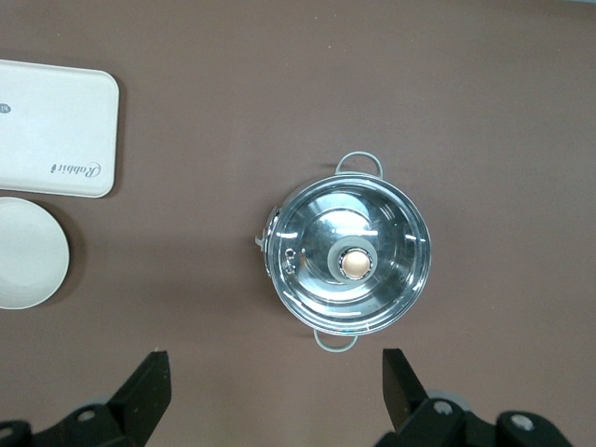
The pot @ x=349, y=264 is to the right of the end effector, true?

yes

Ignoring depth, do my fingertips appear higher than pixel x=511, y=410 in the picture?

Yes.

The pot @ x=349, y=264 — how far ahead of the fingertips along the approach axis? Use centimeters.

32.1 centimeters ahead.

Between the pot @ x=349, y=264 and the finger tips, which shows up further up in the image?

The pot @ x=349, y=264 is further up in the image.

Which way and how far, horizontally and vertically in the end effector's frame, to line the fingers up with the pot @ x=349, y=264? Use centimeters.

It's 8.0 centimeters to the right and 3.0 centimeters down.

